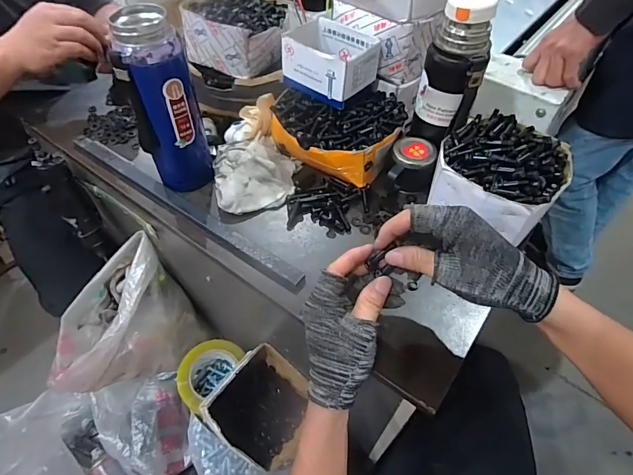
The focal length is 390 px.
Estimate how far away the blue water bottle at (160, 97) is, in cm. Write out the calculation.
Endpoints: (133, 4), (183, 191)
True size ≈ 24.8 cm
Apparent size = √((183 - 133)² + (191 - 4)²) = 194 px
Depth = focal length × true size / apparent size = 390 × 24.8 / 194 = 49.9 cm
